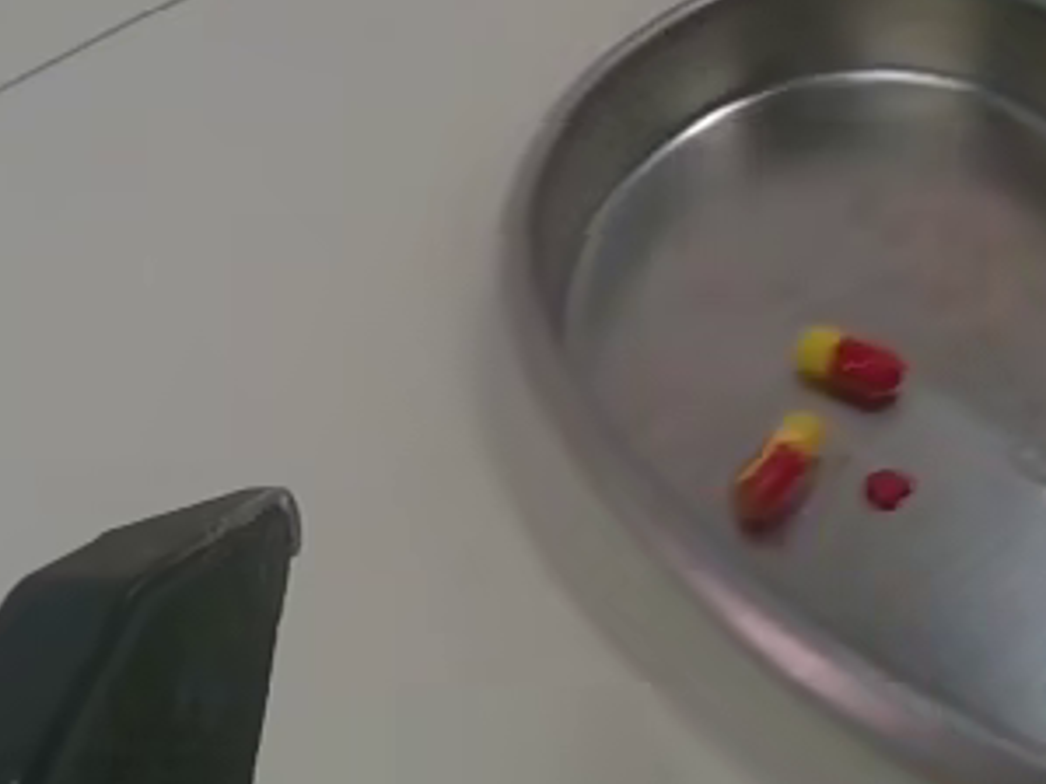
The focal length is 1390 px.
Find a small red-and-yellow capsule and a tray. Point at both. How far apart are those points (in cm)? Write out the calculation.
Small red-and-yellow capsule: pixel (778, 474), depth ≈ 21.3 cm
Tray: pixel (911, 155), depth ≈ 25.1 cm
Offset across the image ≈ 6.2 cm
Depth offset = 25.1 - 21.3 = 3.8 cm
Straight-line distance = sqrt(offset across the image^2 + depth offset^2) = sqrt(6.2^2 + 3.8^2) = 7.3 cm
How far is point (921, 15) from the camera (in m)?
0.254
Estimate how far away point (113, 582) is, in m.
0.075
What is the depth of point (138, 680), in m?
0.071
